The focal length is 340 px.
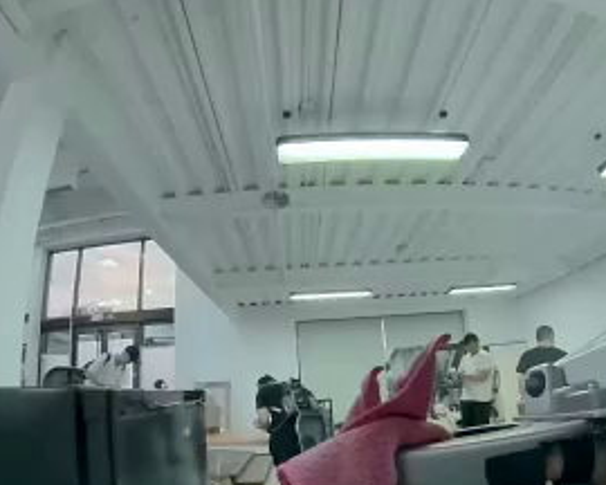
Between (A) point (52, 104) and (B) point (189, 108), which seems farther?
(B) point (189, 108)

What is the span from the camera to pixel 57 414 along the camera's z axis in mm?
252

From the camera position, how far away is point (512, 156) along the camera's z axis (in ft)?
8.699

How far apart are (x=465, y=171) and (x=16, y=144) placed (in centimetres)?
308.8

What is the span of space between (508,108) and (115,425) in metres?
2.743

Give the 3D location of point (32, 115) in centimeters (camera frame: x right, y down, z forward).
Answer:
(-115.2, -61.6, 125.1)

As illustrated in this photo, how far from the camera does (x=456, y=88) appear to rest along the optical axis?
2059 millimetres

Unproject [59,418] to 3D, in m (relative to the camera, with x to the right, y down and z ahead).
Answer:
(-0.239, 0.159, 0.251)

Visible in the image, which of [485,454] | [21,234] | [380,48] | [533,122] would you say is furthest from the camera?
[533,122]

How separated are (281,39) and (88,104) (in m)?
1.101

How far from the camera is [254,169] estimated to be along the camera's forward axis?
8.997ft

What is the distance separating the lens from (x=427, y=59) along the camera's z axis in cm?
187.7

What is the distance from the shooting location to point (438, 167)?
9.225 feet

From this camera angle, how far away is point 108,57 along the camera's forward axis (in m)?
1.660

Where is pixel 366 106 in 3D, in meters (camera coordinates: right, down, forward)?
(0.410, -0.891, 2.207)

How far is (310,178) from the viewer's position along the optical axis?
9.510 ft

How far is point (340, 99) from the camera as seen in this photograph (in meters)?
2.150

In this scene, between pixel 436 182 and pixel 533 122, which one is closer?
pixel 533 122

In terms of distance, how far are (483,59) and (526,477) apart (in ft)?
7.602

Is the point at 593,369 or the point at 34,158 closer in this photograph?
the point at 593,369

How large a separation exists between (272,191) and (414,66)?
1202 millimetres

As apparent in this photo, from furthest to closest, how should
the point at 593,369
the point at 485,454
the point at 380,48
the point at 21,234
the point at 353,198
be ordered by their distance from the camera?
the point at 353,198
the point at 380,48
the point at 21,234
the point at 593,369
the point at 485,454

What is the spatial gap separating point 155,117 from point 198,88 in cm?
37.5
